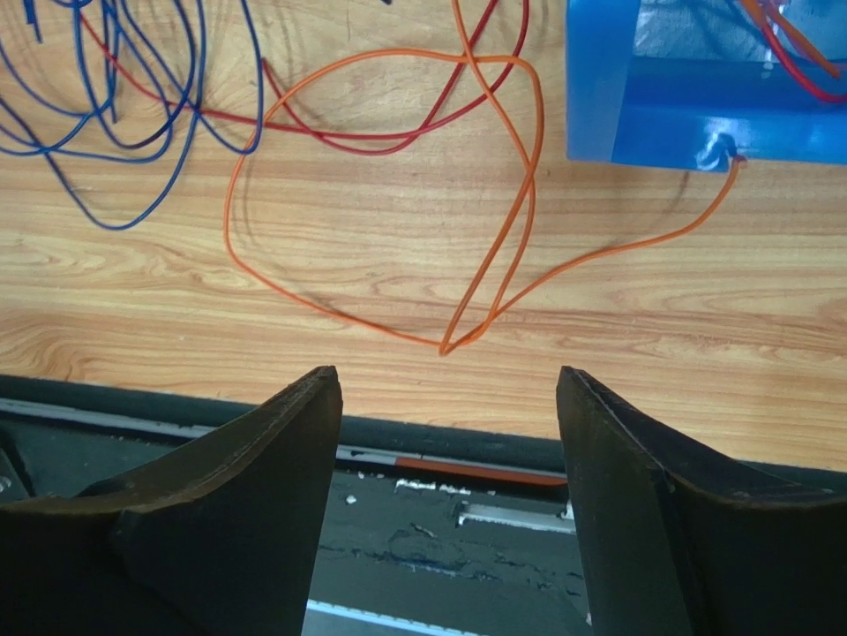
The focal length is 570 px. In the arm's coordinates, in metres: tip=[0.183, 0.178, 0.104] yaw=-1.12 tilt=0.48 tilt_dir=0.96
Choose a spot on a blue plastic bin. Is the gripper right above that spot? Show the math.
Blue plastic bin: at (685, 98)
Spot straight below the gripper: (506, 257)
Error right in the picture ≈ 0.053 m
Error up in the picture ≈ 0.066 m
Picture right, in the arm's axes = (cos(yaw), sin(yaw)) = (cos(-1.12), sin(-1.12)) = (0.436, -0.900)
Picture up, in the arm's axes = (-sin(yaw), cos(yaw)) = (0.900, 0.436)
Move = error right · picture right + error up · picture up = 0.053 · (0.436, -0.900) + 0.066 · (0.900, 0.436) = (0.083, -0.019) m
Target = tip + move = (0.183, 0.178) + (0.083, -0.019) = (0.266, 0.159) m
Distance to move = √(0.083² + (-0.019)²) = 0.085 m
Lined up (within 0.02 m)? 0.085 ≥ 0.02, so no
